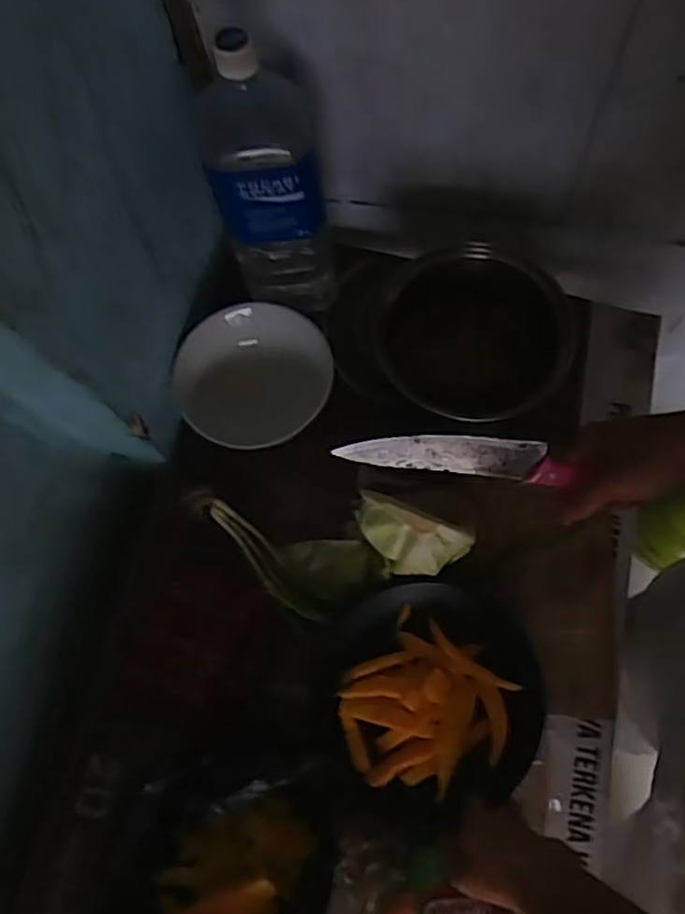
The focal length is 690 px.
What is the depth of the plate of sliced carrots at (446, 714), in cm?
63.7
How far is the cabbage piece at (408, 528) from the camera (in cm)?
64.2
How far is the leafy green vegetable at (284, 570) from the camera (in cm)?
67.3
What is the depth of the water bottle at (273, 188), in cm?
63.1
